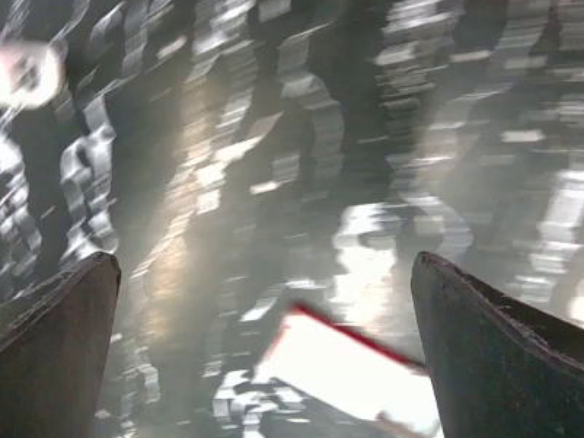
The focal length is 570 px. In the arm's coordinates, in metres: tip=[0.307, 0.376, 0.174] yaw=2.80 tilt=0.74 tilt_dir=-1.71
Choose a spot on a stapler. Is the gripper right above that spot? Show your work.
Stapler: at (353, 370)
Spot straight below the gripper: (324, 190)
Error right in the image ≈ 0.017 m
Error up in the image ≈ -0.099 m
Image right, in the arm's axes = (cos(yaw), sin(yaw)) = (cos(2.80), sin(2.80)) = (-0.942, 0.335)
Image up, in the arm's axes = (-sin(yaw), cos(yaw)) = (-0.335, -0.942)
Move = error right · image right + error up · image up = 0.017 · (-0.942, 0.335) + (-0.099) · (-0.335, -0.942) = (0.017, 0.099) m
Goal = tip + move = (0.307, 0.376) + (0.017, 0.099) = (0.324, 0.475) m
Distance to move = √(0.017² + 0.099²) = 0.100 m
Lined up (within 0.02 m)? 0.100 ≥ 0.02, so no
